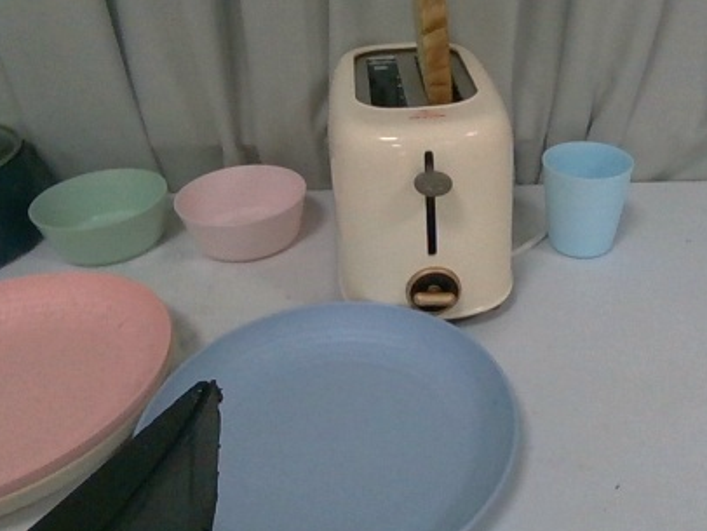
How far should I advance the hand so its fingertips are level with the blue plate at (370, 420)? 25.2 centimeters.
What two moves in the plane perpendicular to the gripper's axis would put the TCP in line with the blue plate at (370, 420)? Go 4.0 centimeters to the left and 26.3 centimeters down.
